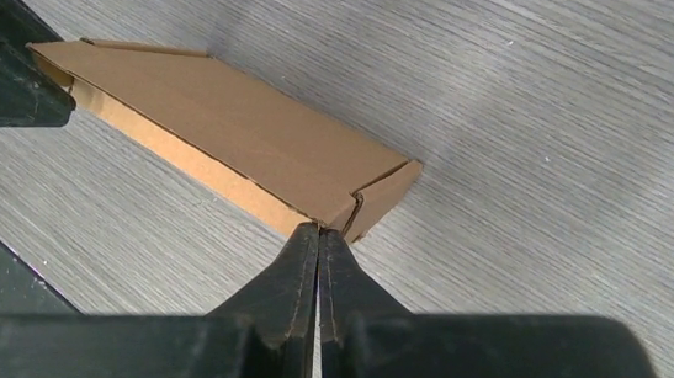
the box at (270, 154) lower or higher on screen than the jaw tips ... higher
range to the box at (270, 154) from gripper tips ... 3 cm
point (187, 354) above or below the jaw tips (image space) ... below
